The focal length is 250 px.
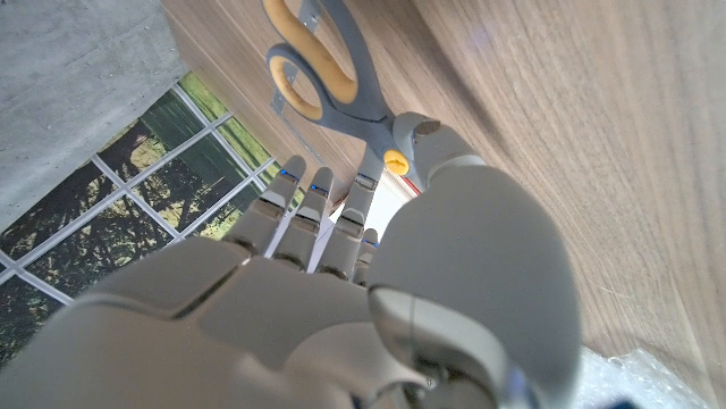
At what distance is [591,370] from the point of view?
0.961ft

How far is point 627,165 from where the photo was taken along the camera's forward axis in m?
0.138

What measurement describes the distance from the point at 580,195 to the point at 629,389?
0.237m

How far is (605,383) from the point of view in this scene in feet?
0.915

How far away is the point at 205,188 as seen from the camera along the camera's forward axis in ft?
1.891

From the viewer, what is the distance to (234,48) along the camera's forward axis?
33.9 centimetres

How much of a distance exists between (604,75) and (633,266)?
0.462ft

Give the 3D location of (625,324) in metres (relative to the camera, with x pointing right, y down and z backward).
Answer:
(0.237, 0.094, -0.232)

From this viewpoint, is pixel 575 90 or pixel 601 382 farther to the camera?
pixel 601 382

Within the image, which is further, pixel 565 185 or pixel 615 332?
pixel 615 332

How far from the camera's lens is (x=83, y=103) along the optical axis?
1.434ft

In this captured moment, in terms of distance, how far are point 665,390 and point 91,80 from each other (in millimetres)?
833

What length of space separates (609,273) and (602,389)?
17.4cm

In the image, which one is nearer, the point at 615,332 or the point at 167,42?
the point at 615,332

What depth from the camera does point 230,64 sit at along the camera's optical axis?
38.5 cm

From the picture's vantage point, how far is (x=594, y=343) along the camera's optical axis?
0.950ft

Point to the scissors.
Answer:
(330, 68)

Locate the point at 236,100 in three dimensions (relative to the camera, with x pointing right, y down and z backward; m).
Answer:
(-0.258, -0.204, -0.496)
